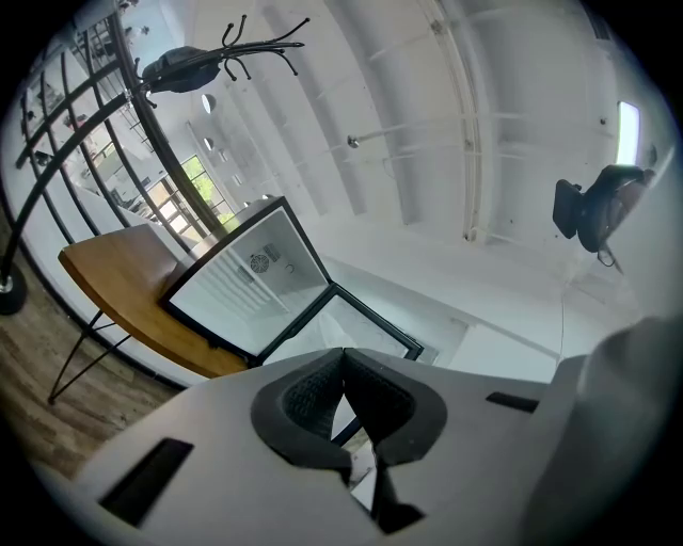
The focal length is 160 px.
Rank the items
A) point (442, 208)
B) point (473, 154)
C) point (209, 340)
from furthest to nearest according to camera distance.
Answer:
point (442, 208) → point (473, 154) → point (209, 340)

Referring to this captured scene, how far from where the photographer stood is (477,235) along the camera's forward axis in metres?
2.287

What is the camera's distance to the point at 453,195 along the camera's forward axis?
2.249 meters

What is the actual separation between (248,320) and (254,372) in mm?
802

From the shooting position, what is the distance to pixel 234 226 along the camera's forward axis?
1.595ft

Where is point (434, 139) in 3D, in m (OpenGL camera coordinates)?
(1.355, 1.955, -1.773)

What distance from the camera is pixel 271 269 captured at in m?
0.771

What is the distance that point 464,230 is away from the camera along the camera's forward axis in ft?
7.995

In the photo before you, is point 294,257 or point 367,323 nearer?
point 367,323

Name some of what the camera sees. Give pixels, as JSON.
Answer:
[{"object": "wooden table", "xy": [108, 282]}]

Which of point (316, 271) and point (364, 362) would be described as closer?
point (364, 362)

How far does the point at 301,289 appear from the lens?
2.528 feet

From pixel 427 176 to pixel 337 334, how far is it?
2.960 m

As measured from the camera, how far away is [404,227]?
10.976ft

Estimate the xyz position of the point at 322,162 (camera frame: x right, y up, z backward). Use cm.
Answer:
(-44.7, 248.2, -322.9)

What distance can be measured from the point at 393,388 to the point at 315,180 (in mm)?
4089

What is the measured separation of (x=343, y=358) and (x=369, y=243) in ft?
10.953

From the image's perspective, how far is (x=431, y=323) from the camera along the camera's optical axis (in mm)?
3309
